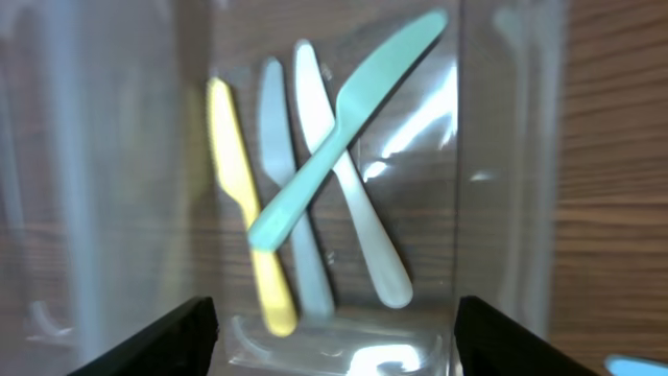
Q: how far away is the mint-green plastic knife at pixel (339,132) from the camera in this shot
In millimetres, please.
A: Somewhere near 203 mm.
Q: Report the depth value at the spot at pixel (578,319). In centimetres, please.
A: That's 20.1 cm.
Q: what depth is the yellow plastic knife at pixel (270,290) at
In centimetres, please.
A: I'd estimate 23.0 cm.
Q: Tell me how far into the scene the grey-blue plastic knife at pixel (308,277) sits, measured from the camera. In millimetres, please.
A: Looks like 223 mm.
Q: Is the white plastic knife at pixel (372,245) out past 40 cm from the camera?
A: Nope.
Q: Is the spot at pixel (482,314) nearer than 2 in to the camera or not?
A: Nope.
